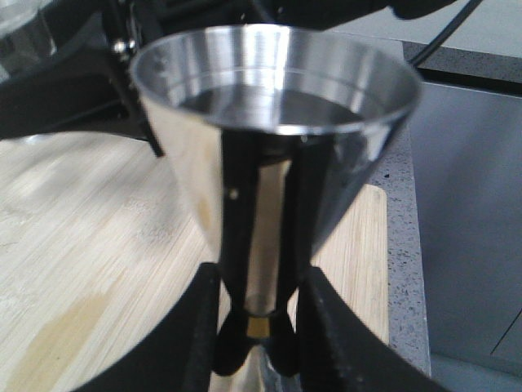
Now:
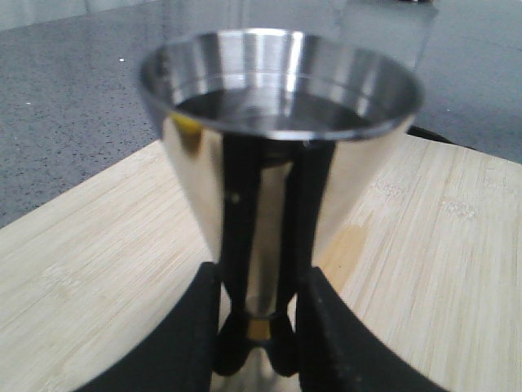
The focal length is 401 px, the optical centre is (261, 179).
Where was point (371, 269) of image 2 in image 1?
[98, 351]
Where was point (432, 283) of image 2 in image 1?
hidden
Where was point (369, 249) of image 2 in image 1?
[105, 323]
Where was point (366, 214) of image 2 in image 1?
[118, 273]
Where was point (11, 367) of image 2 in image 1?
out of view
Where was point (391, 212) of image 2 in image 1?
[149, 264]
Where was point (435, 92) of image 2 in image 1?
hidden
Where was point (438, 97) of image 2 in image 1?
hidden
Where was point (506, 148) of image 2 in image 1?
hidden
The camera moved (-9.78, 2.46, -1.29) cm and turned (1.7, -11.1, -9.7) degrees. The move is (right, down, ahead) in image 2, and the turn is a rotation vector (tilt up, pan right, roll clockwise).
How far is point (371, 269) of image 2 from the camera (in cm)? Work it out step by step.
In image 1: (98, 351)
Lens distortion: small
Corrected for the turn = (98, 351) rotated by (-1.7, 11.1, 9.7) degrees = (156, 332)
Shift in x = 156 − 371 = -215 px
Pixels from centre = 156 − 261 = -105 px
Depth = (focal length × move right − pixels from centre × move ahead) ÷ shift = (401 × (-9.78) − (-105) × (-1.29)) ÷ (-215) = (-3921.78 − 135.45) ÷ (-215) = -4057.23 ÷ (-215) = 18.9 cm
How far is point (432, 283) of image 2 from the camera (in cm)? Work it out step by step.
In image 1: hidden, so can't triangulate
Depth ≈ 18.7 cm
